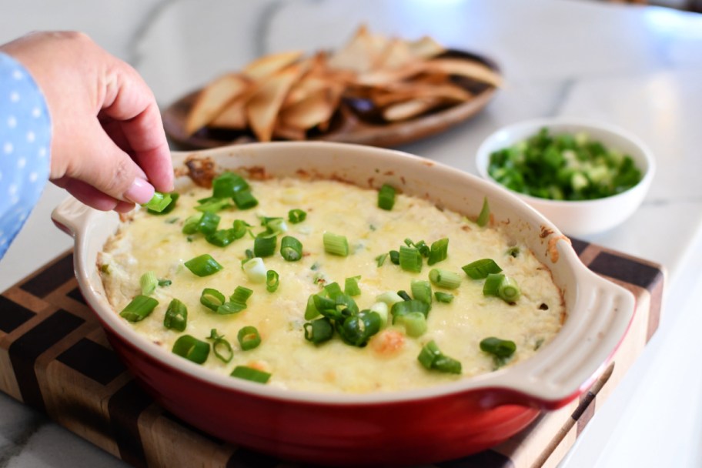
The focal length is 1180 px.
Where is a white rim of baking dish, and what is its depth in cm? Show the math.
Location: (518, 378)
Edge pixels: (51, 216), (624, 332)
Span in the image = √((624 − 51)² + (332 − 216)²) = 585 px
True span ≈ 29.3 cm
Distance = focal length × true span / span in the image = 1180 × 29.3 / 585 = 59.1 cm
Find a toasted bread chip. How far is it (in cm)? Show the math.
Location: (269, 101)
Edge pixels: (253, 132), (292, 65)
Span in the image = √((292 − 253)² + (132 − 65)²) = 78 px
True span ≈ 6.1 cm
Distance = focal length × true span / span in the image = 1180 × 6.1 / 78 = 92.3 cm
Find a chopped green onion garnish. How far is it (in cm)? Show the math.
Location: (438, 359)
Edge pixels: (421, 351), (460, 372)
Span in the image = √((460 − 421)² + (372 − 351)²) = 44 px
True span ≈ 2.3 cm
Distance = focal length × true span / span in the image = 1180 × 2.3 / 44 = 61.7 cm
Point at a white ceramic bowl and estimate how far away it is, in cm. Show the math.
Location: (586, 208)
Edge pixels: (483, 141), (642, 198)
Span in the image = √((642 − 483)² + (198 − 141)²) = 169 px
True span ≈ 11.5 cm
Distance = focal length × true span / span in the image = 1180 × 11.5 / 169 = 80.3 cm
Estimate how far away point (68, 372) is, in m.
0.653
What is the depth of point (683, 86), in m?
1.034
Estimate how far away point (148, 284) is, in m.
0.664
